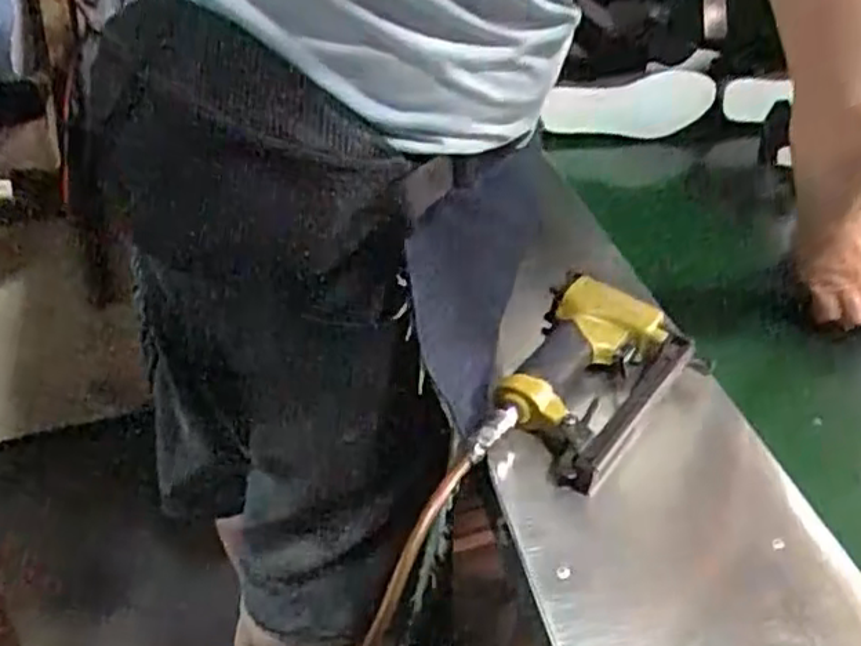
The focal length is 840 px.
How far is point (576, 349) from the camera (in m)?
0.641
